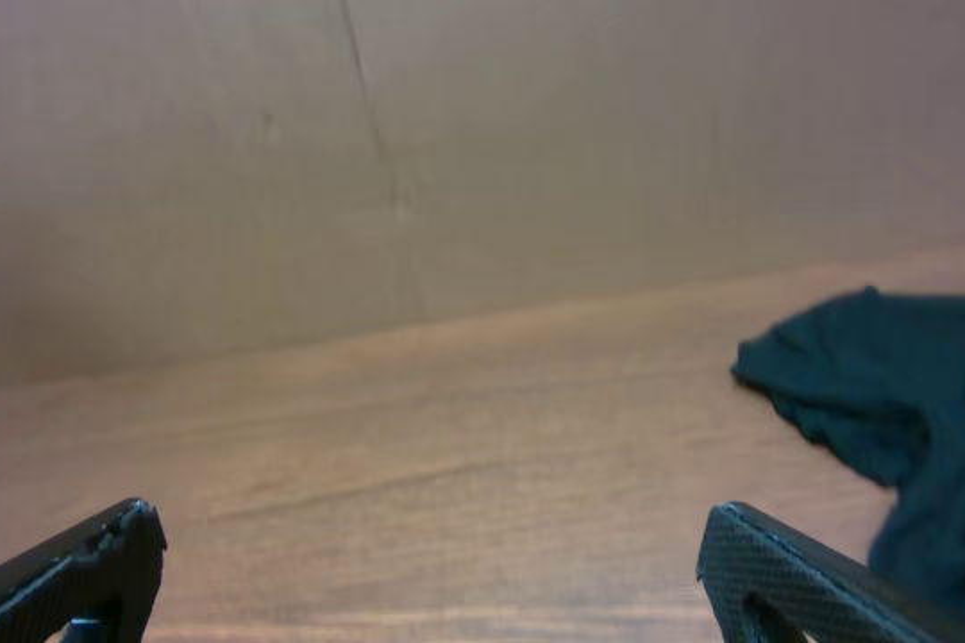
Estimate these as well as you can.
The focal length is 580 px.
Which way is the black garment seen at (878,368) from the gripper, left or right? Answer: Hmm, right.
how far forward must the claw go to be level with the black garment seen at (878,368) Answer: The black garment seen at (878,368) is 25.8 centimetres ahead.
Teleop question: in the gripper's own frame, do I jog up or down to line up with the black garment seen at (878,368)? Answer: To aim directly at the black garment seen at (878,368), the end effector must shift, in its own frame, down.
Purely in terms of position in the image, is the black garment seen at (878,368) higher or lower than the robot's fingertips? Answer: The black garment seen at (878,368) is higher in the image.
